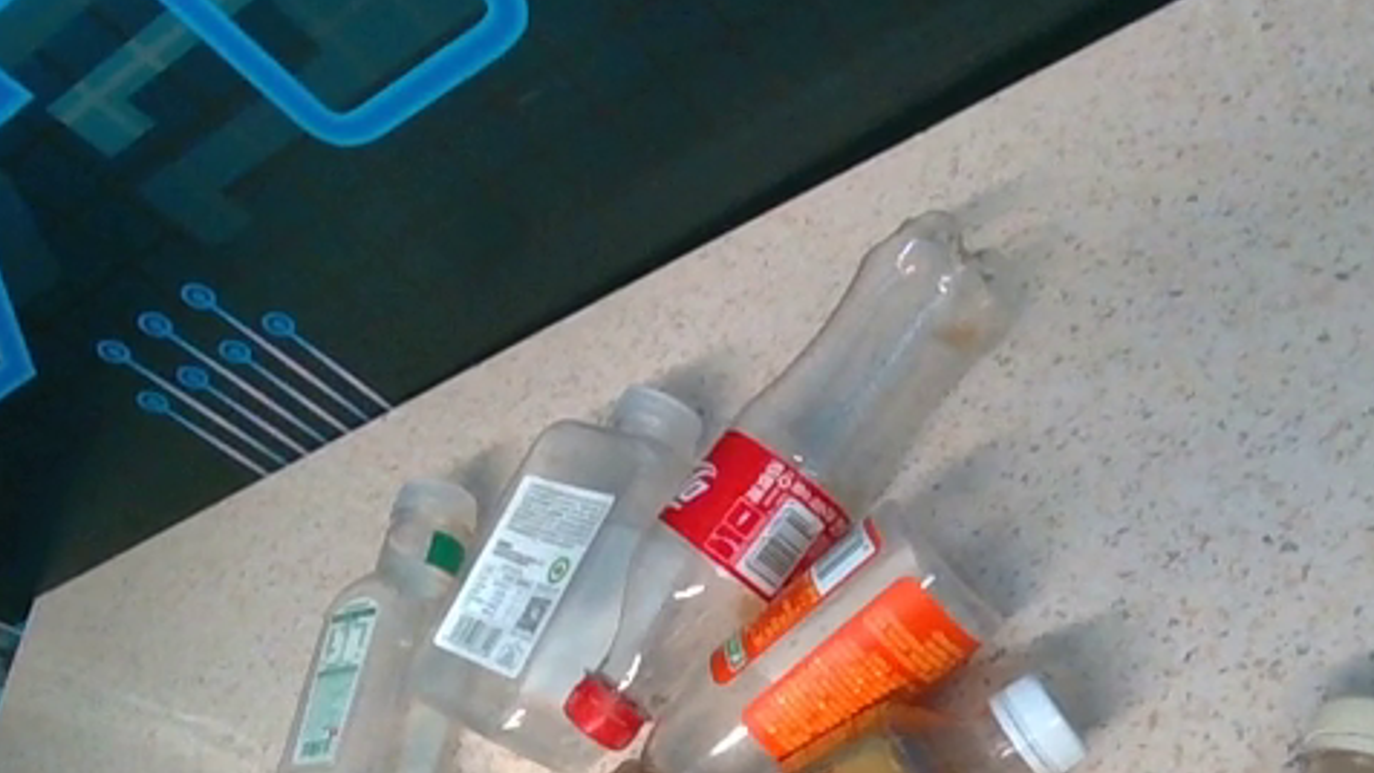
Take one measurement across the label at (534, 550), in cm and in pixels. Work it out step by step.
True span ≈ 8.4 cm
Endpoints: (474, 662), (570, 484)
Apparent span = √((570 − 474)² + (662 − 484)²) = 202 px
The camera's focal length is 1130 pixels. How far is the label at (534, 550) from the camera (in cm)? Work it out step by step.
Distance from the camera = focal length × true span / apparent span = 1130 × 8.4 / 202 = 47.0 cm
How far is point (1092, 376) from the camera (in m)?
0.432
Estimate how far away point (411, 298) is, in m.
0.627
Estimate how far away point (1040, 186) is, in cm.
49.4
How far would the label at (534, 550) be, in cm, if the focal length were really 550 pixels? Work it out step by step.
Distance from the camera = focal length × true span / apparent span = 550 × 8.4 / 202 = 22.9 cm
